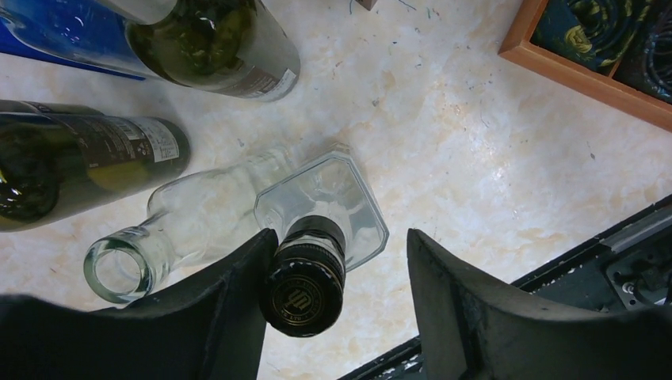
Which of the labelled wine bottle at (80, 160) and the wooden tray at (596, 85) has the smaller distance to the fingertips? the labelled wine bottle
